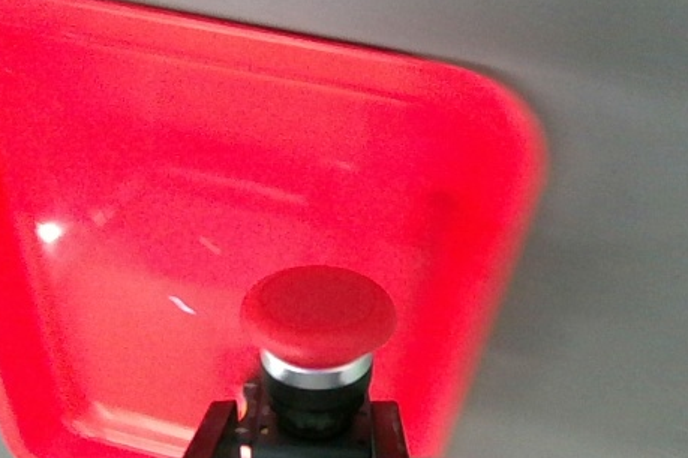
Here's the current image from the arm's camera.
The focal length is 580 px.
The nearer to the camera, of the red-capped button and the red tray, is the red-capped button.
The span of the red-capped button from edge to edge is 1.5 inches.
